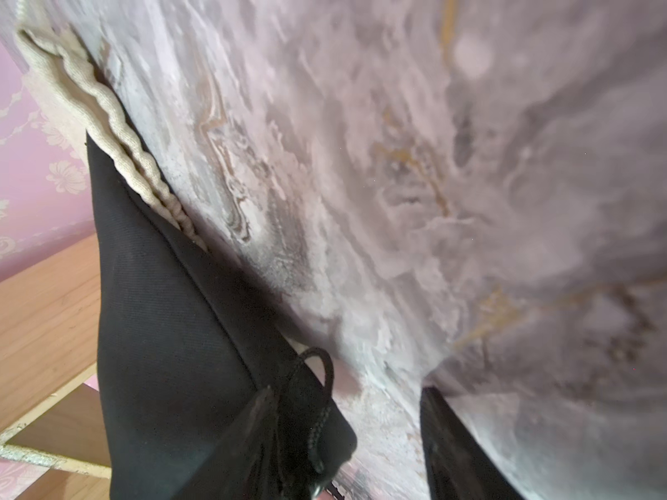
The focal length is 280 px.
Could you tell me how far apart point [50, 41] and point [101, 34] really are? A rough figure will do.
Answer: It's about 3 cm.
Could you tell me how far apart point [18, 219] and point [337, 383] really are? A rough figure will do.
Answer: It's about 52 cm.
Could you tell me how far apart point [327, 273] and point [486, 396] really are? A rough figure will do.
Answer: It's about 6 cm.
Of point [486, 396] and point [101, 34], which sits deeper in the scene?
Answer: That would be point [101, 34].
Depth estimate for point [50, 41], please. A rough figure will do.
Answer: The camera is 12 cm from point [50, 41].
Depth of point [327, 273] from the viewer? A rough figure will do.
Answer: Estimated at 10 cm.
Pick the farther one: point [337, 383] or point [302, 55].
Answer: The more distant is point [337, 383].
